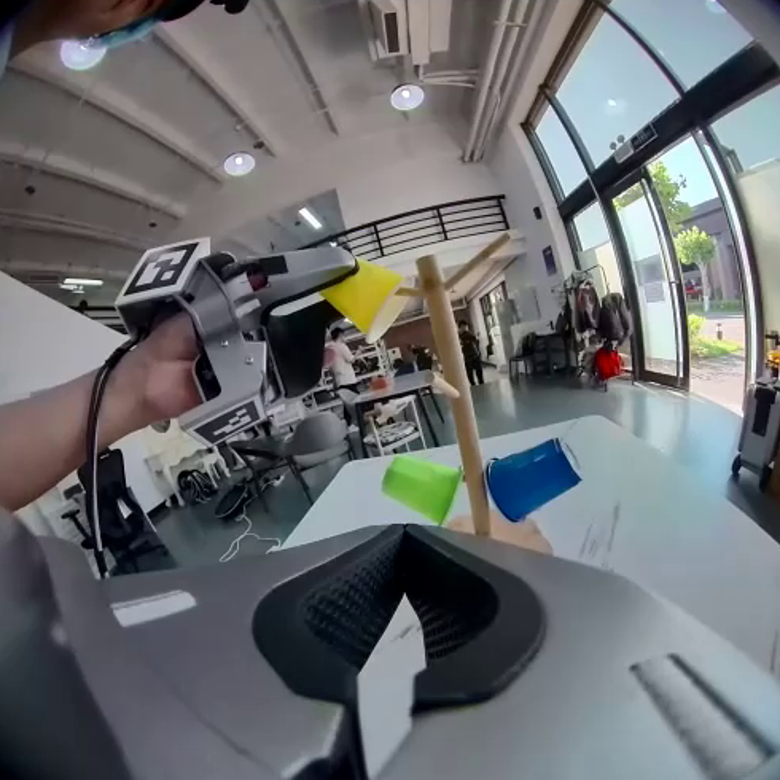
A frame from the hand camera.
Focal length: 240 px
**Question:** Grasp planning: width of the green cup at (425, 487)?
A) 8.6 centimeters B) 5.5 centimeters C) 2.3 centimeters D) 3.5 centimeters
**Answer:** B

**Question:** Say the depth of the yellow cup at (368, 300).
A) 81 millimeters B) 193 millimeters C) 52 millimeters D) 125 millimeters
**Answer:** B

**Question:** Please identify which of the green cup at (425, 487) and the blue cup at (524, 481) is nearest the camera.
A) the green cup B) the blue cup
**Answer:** B

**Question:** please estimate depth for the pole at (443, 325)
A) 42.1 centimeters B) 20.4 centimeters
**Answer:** B

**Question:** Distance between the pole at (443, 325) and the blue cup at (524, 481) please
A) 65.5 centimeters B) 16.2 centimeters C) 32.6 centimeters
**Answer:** B

